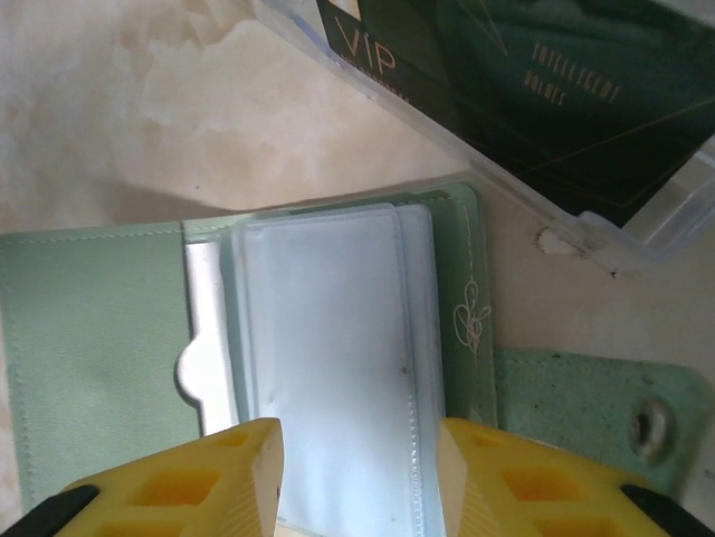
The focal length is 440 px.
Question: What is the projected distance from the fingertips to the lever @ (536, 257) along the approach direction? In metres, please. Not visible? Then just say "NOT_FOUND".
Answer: NOT_FOUND

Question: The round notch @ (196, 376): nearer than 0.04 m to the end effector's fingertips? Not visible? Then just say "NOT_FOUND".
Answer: No.

